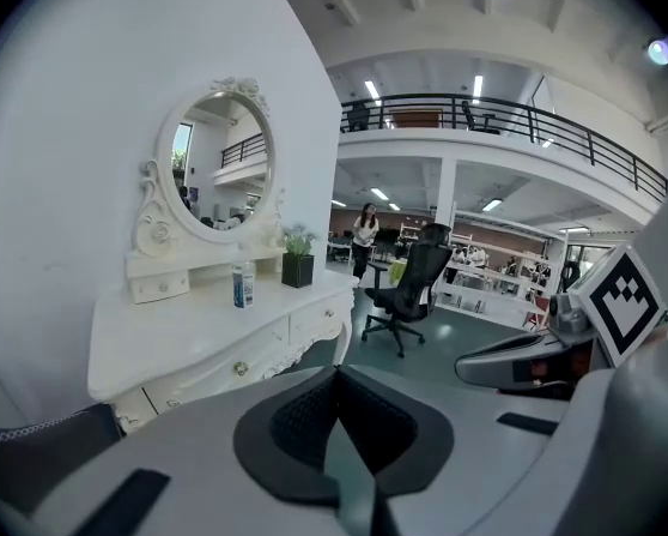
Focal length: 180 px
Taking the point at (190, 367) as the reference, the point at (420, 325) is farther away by 190.7 cm.
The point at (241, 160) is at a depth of 68.8 cm.
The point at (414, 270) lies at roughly 142.4 cm from the camera.
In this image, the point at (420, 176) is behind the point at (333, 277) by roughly 266.5 cm.
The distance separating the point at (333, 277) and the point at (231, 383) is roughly 62.6 cm.
